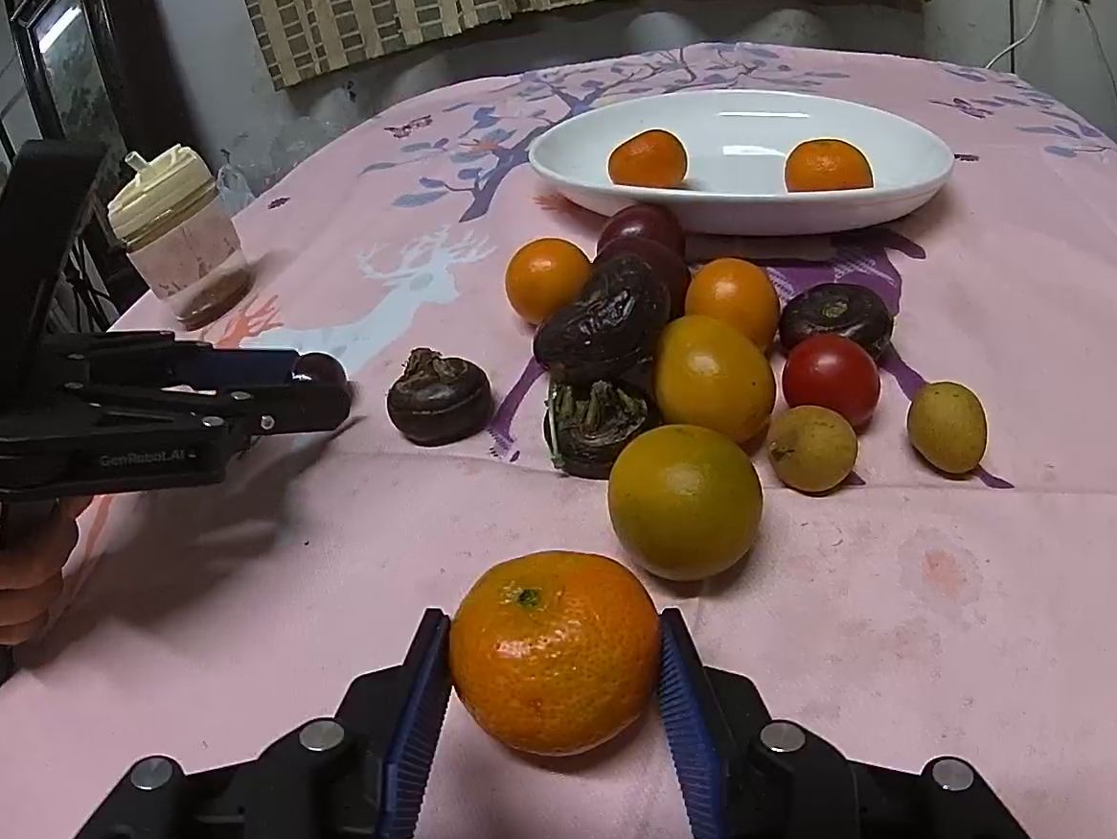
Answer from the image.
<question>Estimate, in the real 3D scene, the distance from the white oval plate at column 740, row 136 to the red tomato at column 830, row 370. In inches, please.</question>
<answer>11.7 in</answer>
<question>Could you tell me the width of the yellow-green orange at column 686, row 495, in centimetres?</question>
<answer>3.7 cm</answer>
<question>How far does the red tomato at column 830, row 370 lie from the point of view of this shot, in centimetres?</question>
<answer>15.9 cm</answer>
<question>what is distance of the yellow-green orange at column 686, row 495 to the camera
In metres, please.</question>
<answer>0.130 m</answer>
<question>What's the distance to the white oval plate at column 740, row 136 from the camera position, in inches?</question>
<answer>14.2 in</answer>
